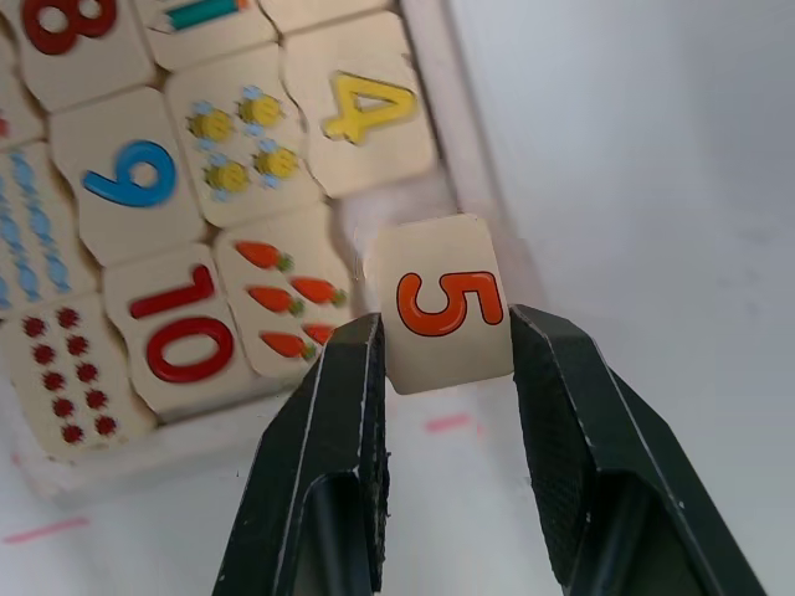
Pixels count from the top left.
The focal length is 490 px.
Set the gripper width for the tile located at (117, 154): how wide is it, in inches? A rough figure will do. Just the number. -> 1
